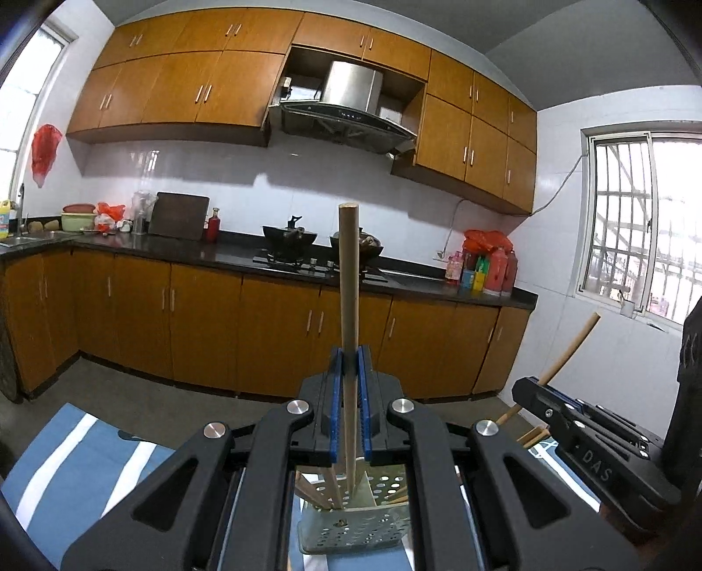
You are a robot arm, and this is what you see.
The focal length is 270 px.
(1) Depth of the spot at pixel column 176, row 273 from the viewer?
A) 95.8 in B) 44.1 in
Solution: B
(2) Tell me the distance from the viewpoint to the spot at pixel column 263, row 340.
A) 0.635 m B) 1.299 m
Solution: B
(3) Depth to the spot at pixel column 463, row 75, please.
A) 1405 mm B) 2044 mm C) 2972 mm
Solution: A
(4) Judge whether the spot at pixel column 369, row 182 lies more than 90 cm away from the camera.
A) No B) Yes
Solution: B
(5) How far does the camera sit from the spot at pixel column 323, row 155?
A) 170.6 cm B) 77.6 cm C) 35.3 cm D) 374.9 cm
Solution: A
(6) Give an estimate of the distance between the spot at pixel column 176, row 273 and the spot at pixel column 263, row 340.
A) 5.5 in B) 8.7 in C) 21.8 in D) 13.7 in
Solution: C
